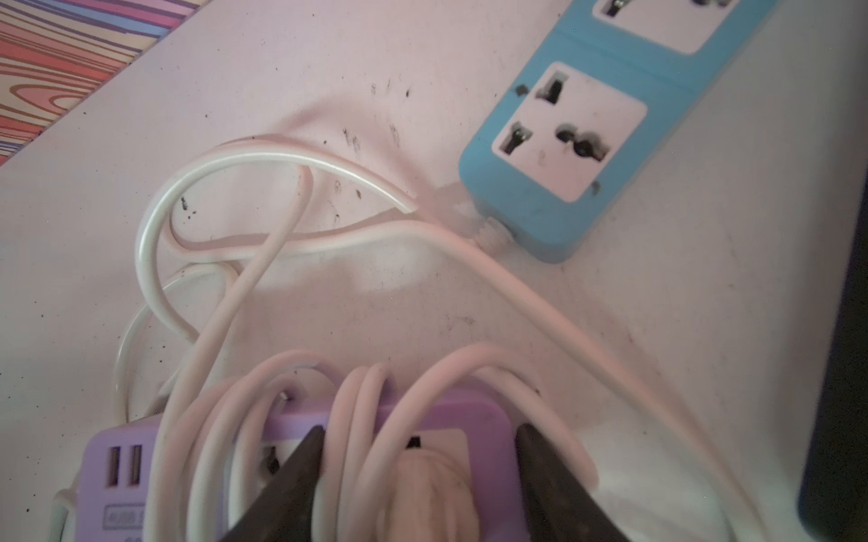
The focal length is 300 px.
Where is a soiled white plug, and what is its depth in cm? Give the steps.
Location: (429, 511)
Edges: (388, 495), (472, 495)
Size in the image = 472 − 388 = 84 px
True size ≈ 2.2 cm
Depth = focal length × true size ÷ size in the image = 300 × 2.2 ÷ 84 = 7.9 cm
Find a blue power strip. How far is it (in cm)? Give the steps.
Location: (664, 76)
Edges: (545, 39), (666, 137)
Size in the image = √((666 − 545)² + (137 − 39)²) = 156 px
True size ≈ 5.4 cm
Depth = focal length × true size ÷ size in the image = 300 × 5.4 ÷ 156 = 10.4 cm
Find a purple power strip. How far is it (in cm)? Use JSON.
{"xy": [110, 518], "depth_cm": 10.9}
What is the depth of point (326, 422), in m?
0.094
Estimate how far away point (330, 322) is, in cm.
16.0
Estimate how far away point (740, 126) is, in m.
0.106
